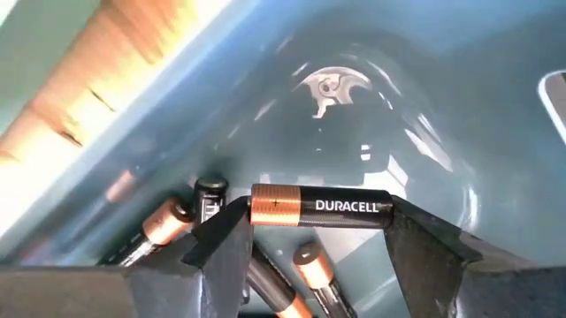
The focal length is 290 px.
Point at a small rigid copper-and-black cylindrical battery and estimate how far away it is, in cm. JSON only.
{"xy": [170, 220], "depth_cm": 11.0}
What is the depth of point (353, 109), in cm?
11.5
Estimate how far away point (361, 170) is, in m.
0.123
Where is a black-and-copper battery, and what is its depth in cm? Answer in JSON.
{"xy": [311, 261], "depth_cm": 12.5}
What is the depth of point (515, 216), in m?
0.136
